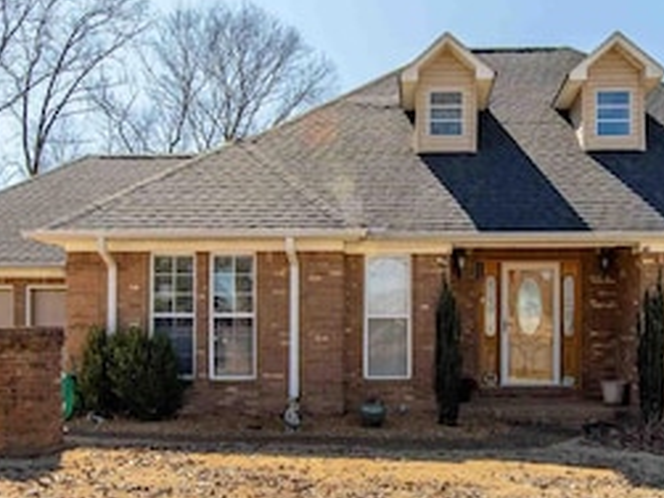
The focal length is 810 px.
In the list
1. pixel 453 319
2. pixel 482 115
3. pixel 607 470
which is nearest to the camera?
pixel 607 470

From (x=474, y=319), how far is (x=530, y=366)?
1278 mm

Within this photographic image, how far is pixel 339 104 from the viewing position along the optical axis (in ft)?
53.4

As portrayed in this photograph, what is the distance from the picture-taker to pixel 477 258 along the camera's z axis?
13508 mm

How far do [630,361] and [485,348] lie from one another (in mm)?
2434

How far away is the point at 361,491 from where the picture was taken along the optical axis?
7.64 meters

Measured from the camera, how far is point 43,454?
30.4 ft

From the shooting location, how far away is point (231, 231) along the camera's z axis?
474 inches

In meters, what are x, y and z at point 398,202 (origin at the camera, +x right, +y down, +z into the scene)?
(1.08, -0.71, 12.86)

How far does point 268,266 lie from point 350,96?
18.5 feet

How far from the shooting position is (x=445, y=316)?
38.3ft

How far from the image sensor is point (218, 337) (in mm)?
12363

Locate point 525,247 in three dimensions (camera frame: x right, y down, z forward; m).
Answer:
(3.24, -0.01, 13.34)

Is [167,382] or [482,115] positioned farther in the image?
[482,115]

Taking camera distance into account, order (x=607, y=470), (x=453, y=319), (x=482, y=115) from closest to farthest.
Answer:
1. (x=607, y=470)
2. (x=453, y=319)
3. (x=482, y=115)

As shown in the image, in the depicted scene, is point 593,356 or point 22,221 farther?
point 22,221

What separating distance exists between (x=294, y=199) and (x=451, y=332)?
10.3 feet

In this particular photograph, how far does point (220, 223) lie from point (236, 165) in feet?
6.42

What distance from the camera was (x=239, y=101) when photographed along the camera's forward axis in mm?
35423

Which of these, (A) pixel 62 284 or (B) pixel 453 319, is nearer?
(B) pixel 453 319

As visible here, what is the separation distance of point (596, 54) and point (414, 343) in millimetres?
5999

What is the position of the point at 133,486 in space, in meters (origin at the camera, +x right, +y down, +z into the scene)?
(-1.86, 2.26, 7.77)

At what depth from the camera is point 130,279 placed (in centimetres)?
1250
